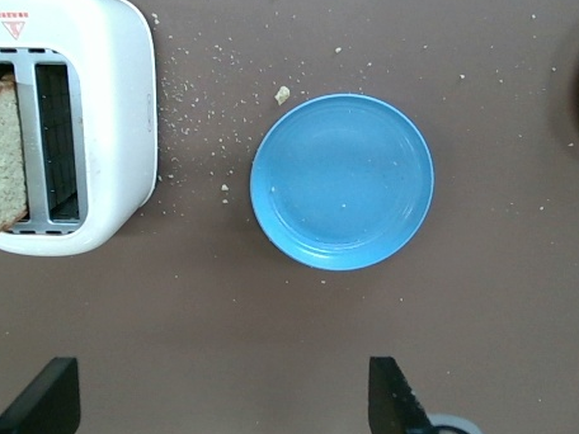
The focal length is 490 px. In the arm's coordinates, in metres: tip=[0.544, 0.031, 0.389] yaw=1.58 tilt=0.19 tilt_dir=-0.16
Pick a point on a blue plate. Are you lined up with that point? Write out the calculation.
Blue plate: pixel (342, 182)
Spot straight below the gripper: (258, 140)
Gap right in the picture ≈ 0.093 m
Gap up in the picture ≈ -0.047 m
Picture right, in the arm's axes = (cos(yaw), sin(yaw)) = (cos(1.58), sin(1.58)) = (-0.009, 1.000)
Picture up, in the arm's axes = (-sin(yaw), cos(yaw)) = (-1.000, -0.009)
Move = gap right * picture right + gap up * picture up = 0.093 * (-0.009, 1.000) + (-0.047) * (-1.000, -0.009) = (0.046, 0.093) m
Target = tip + move = (0.544, 0.031) + (0.046, 0.093) = (0.590, 0.124) m
Distance to move = sqrt(0.046^2 + 0.093^2) = 0.104 m
Lined up (within 0.02 m)? 0.104 >= 0.02, so no
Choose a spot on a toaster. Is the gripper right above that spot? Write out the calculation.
Toaster: pixel (76, 46)
Spot straight below the gripper: (258, 140)
Gap right in the picture ≈ -0.129 m
Gap up in the picture ≈ 0.105 m
Picture right, in the arm's axes = (cos(yaw), sin(yaw)) = (cos(1.58), sin(1.58)) = (-0.009, 1.000)
Picture up, in the arm's axes = (-sin(yaw), cos(yaw)) = (-1.000, -0.009)
Move = gap right * picture right + gap up * picture up = -0.129 * (-0.009, 1.000) + 0.105 * (-1.000, -0.009) = (-0.104, -0.130) m
Target = tip + move = (0.544, 0.031) + (-0.104, -0.130) = (0.440, -0.099) m
Distance to move = sqrt((-0.104)^2 + (-0.130)^2) = 0.166 m
Lined up (within 0.02 m)? 0.166 >= 0.02, so no
